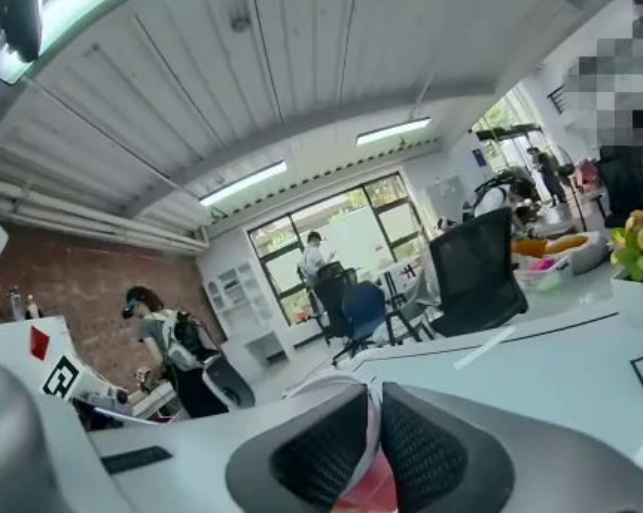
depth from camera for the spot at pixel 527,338 24 cm
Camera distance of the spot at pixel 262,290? 420 cm
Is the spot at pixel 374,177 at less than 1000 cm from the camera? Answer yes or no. yes
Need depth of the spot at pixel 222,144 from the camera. 255 cm
